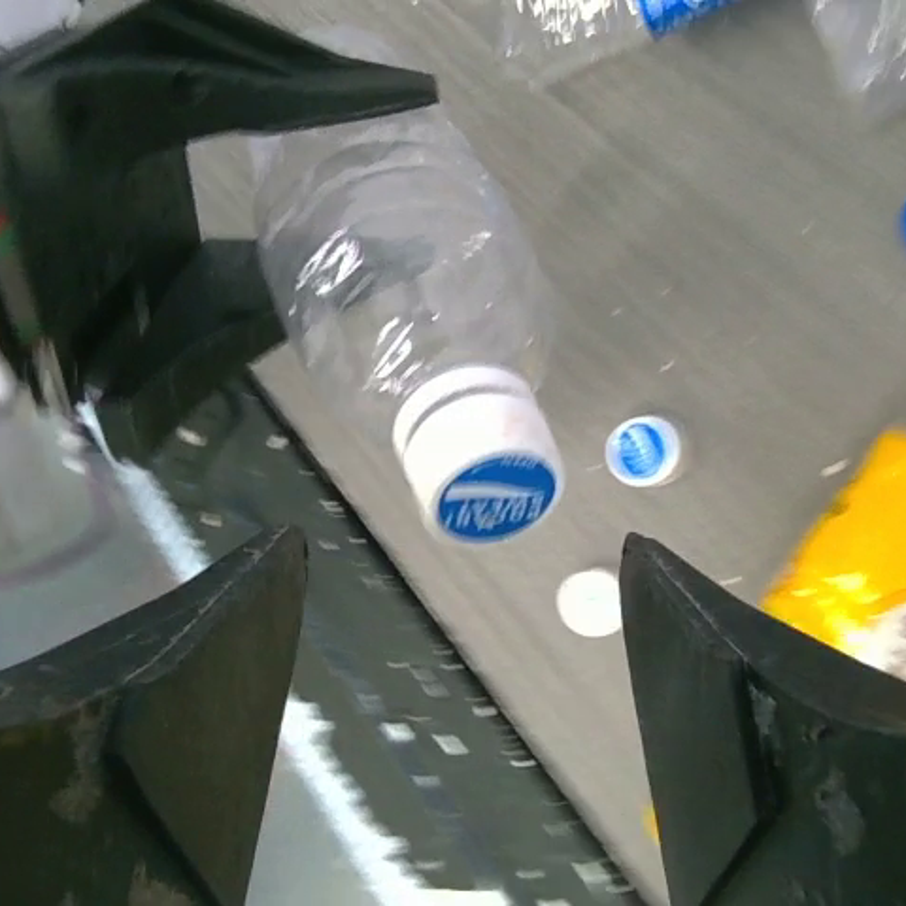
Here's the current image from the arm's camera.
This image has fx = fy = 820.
Which direction of camera yaw, left or right, would bring the blue-and-white bottle cap located at 644,452 closer to the middle of the image?
Right.

After a horizontal flip of this frame, like a selfie preview, where would the blue-and-white bottle cap located at 644,452 appear: left or right?
Left.

